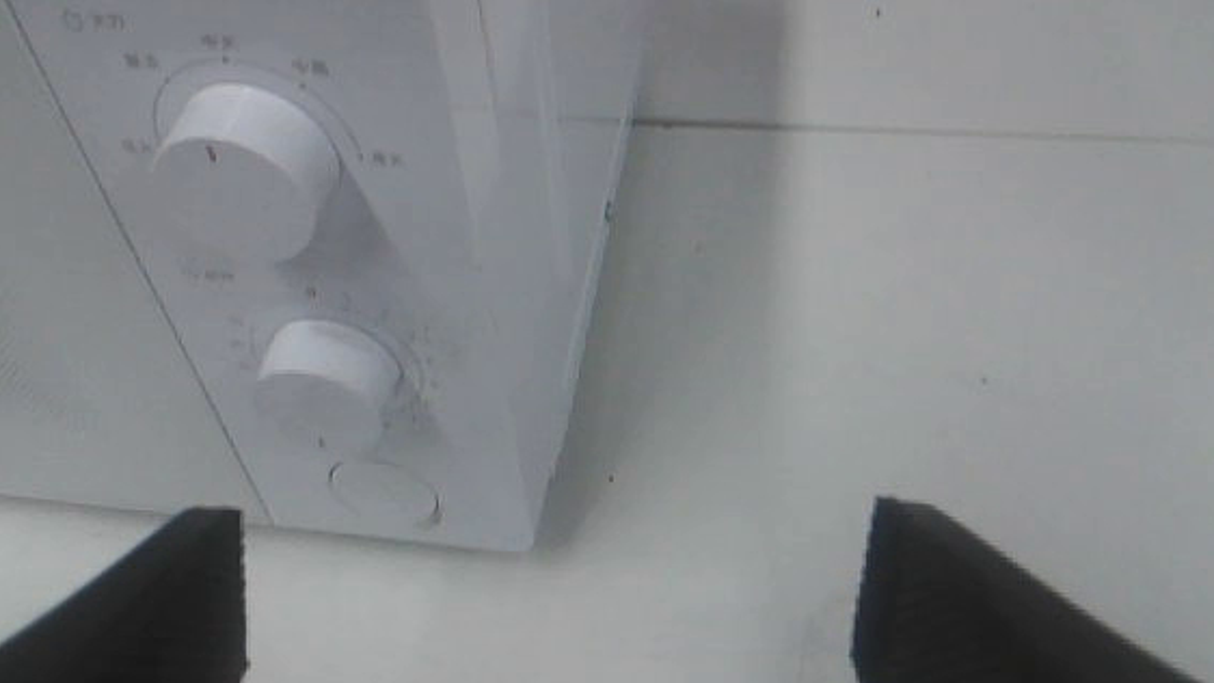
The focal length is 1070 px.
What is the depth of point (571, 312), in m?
0.41
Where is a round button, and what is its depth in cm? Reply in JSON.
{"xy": [385, 493], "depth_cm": 35.6}
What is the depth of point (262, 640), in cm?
36.9
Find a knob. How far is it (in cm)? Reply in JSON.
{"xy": [245, 169], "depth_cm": 23.8}
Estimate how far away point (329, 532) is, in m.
0.40
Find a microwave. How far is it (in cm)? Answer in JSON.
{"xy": [245, 115], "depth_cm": 23.5}
